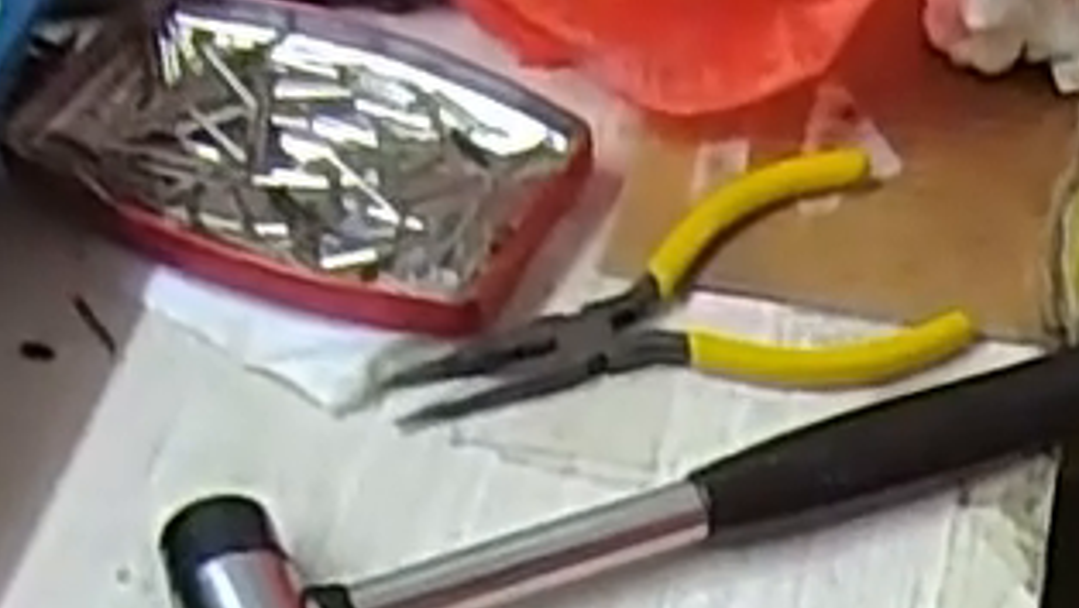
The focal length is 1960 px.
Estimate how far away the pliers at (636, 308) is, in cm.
44.0
